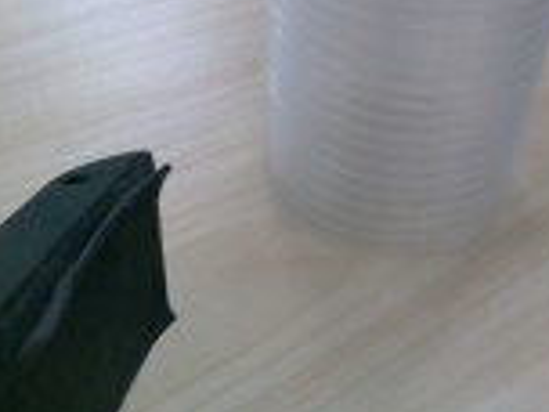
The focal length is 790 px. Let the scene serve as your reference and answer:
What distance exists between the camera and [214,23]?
0.907 ft

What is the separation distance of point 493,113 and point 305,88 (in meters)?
0.044

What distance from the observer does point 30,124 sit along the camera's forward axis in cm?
23.8

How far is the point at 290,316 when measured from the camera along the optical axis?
192 millimetres

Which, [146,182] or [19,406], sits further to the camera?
[146,182]

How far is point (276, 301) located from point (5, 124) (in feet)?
0.328

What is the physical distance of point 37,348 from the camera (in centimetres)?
7.1

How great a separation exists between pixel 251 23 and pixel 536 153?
0.110 m

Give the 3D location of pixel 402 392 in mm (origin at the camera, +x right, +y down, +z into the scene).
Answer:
(29, 42, 178)

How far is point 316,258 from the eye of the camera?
20.4cm

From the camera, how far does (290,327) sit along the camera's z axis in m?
0.189

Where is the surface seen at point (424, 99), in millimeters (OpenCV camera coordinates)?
(33, -23, 168)

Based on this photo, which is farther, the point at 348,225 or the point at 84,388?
the point at 348,225

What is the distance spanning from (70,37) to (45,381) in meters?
0.213

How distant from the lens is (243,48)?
267mm

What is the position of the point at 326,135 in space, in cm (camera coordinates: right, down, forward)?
(1.3, -1.7, 18.5)

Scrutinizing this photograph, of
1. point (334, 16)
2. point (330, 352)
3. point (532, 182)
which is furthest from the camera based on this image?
point (532, 182)

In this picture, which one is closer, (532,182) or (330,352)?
(330,352)

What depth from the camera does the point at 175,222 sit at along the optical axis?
0.697 feet

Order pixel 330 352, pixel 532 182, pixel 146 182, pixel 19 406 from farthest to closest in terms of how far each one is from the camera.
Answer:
pixel 532 182 > pixel 330 352 > pixel 146 182 > pixel 19 406

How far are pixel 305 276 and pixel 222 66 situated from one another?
9.0cm

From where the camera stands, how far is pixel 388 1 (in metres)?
0.152
